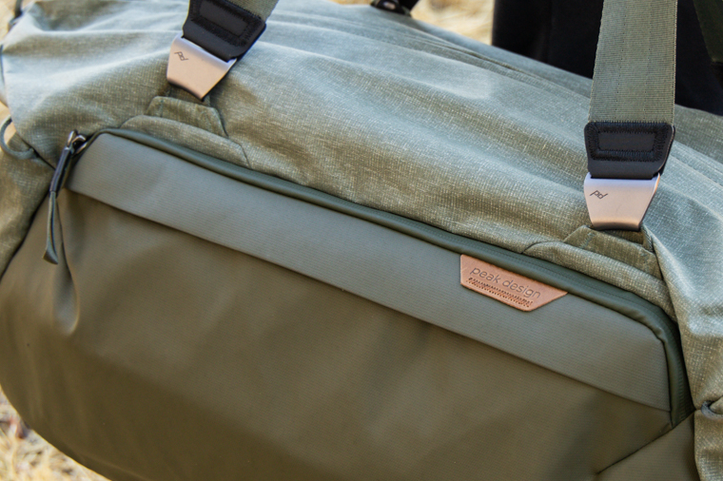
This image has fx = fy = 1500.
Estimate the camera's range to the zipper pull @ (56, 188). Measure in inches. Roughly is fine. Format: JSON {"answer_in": 29}
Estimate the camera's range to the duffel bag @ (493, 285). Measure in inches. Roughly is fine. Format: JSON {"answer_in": 27}
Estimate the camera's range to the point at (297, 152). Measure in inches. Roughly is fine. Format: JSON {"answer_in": 28}
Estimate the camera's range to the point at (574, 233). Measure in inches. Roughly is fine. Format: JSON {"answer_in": 27}
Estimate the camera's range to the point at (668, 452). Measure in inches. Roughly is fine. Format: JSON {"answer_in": 26}
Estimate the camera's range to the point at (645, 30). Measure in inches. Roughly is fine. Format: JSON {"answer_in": 27}
